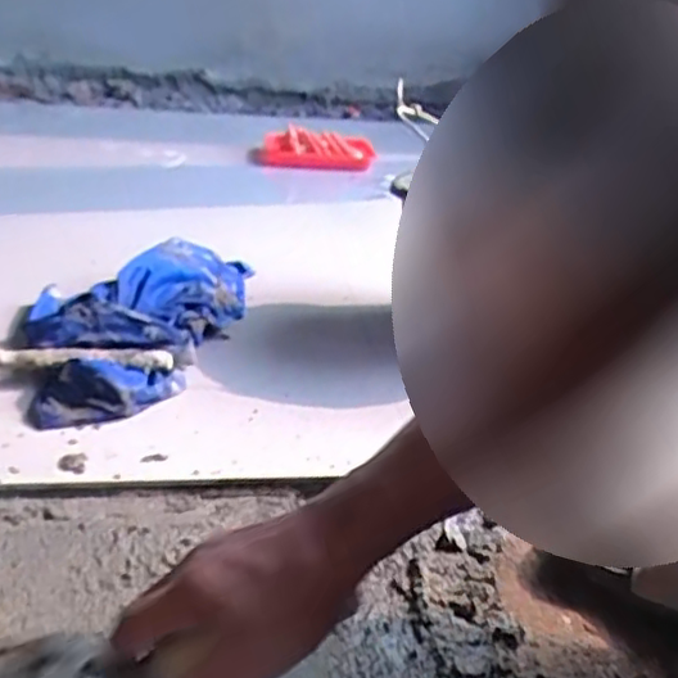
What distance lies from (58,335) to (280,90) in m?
1.682

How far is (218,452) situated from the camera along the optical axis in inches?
28.70

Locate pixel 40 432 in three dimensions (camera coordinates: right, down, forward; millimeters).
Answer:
(-285, 89, 736)

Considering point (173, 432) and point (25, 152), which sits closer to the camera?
point (173, 432)

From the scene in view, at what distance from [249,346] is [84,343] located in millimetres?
198

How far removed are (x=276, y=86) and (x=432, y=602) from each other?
198.0 centimetres

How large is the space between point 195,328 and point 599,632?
53.9 cm

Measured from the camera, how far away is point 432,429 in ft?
2.577

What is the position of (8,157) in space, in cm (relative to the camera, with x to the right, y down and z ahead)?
(-70.1, -38.5, 162.9)

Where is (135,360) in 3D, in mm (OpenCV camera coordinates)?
(-215, 22, 815)

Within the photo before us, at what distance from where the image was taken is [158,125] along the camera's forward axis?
6.901 feet

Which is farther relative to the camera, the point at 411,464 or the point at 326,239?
the point at 326,239

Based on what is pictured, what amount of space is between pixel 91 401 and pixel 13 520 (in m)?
0.153

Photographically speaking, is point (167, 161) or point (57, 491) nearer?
point (57, 491)

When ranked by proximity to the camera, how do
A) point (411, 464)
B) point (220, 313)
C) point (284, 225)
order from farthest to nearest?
point (284, 225)
point (220, 313)
point (411, 464)

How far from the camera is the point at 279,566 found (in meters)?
0.361

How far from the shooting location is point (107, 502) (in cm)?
66.4

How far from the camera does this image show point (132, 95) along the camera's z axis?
2.239m

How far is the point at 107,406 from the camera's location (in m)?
0.758

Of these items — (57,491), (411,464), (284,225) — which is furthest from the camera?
(284,225)

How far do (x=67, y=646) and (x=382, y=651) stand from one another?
0.872ft

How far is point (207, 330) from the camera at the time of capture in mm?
929

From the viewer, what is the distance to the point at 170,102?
224.9 cm
